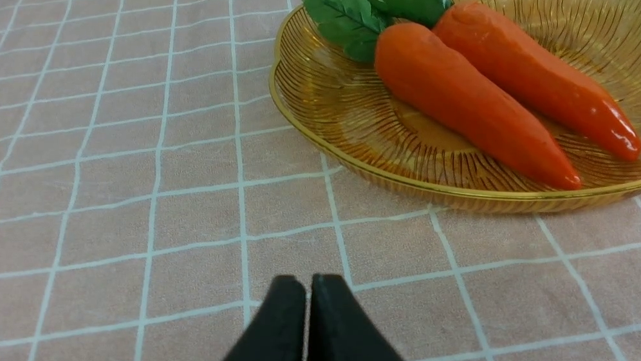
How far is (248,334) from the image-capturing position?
3.52 inches

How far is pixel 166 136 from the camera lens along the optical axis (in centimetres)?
35.6

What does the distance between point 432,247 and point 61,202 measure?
20.4cm

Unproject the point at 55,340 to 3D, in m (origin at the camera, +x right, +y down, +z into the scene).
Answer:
(-0.118, 0.071, 0.257)

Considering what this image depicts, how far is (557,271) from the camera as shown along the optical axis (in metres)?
0.261

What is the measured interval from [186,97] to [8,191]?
0.124m

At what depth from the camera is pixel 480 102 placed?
30.8cm

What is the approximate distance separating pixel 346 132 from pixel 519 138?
0.095 m

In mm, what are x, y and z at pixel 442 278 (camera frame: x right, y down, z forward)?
(54, 44, 263)

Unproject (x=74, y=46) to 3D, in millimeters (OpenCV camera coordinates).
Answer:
(-194, -105, 451)

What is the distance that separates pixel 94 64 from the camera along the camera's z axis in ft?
1.405

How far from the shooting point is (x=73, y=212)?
31.5cm

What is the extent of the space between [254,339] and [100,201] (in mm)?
258

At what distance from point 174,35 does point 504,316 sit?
326 mm

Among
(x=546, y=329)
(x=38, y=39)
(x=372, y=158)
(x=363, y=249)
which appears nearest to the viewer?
(x=546, y=329)

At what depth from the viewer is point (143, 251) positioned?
0.954 ft

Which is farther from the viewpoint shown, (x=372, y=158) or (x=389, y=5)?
(x=389, y=5)

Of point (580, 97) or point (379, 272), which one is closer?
point (379, 272)

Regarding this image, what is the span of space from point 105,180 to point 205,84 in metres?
0.102

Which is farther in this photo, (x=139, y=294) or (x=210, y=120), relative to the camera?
(x=210, y=120)

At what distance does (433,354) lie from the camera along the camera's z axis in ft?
0.778

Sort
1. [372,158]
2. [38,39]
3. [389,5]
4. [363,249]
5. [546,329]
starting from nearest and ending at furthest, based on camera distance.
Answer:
[546,329] → [363,249] → [372,158] → [389,5] → [38,39]

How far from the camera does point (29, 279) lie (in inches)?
11.16
